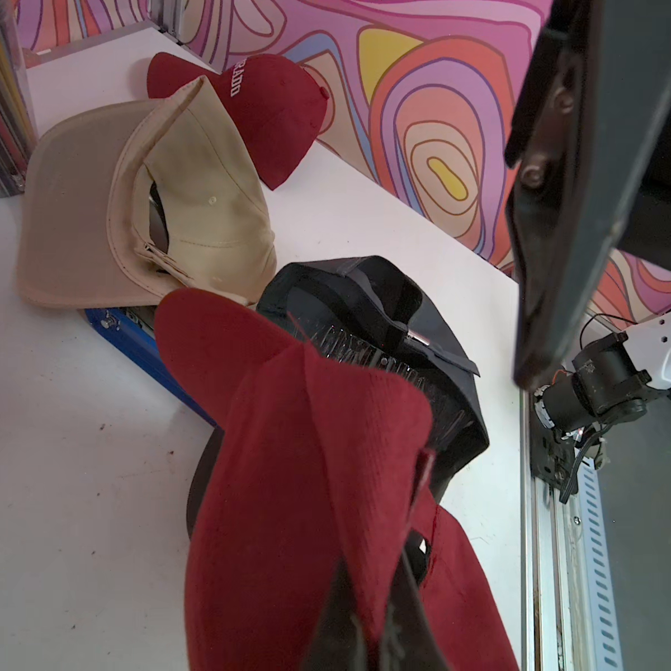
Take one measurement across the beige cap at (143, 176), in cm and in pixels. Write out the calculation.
True span ≈ 17.7 cm
Edge pixels: (141, 101), (147, 304)
Apparent span = √((147 − 141)² + (304 − 101)²) = 203 px
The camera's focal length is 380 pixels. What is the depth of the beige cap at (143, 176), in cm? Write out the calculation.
Distance from the camera = focal length × true span ÷ apparent span = 380 × 17.7 ÷ 203 = 33.1 cm
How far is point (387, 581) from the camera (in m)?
0.071
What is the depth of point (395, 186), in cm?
70.3
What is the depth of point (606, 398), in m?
0.426
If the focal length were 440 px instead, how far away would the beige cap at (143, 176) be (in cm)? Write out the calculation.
Distance from the camera = focal length × true span ÷ apparent span = 440 × 17.7 ÷ 203 = 38.4 cm
